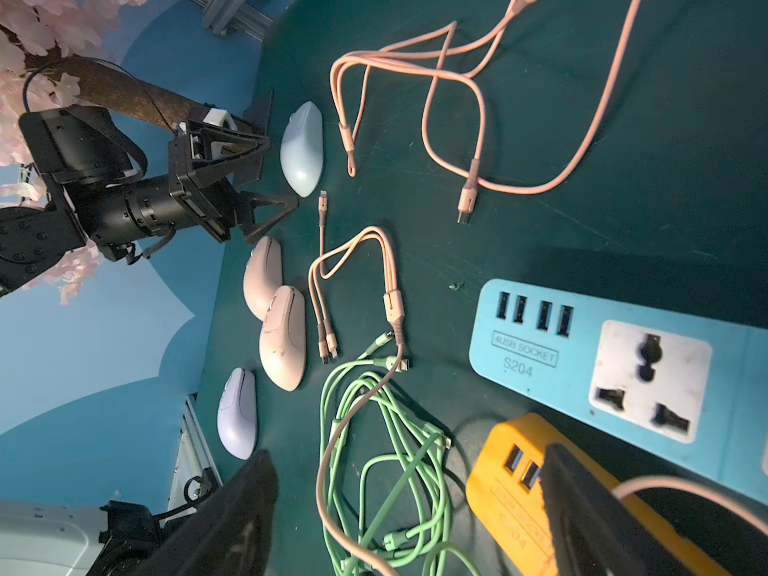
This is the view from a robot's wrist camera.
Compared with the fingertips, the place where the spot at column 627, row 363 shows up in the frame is higher.
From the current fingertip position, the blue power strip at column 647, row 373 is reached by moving 9.2cm to the right, 0.3cm up and 3.6cm forward.
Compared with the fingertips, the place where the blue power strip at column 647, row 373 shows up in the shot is higher.
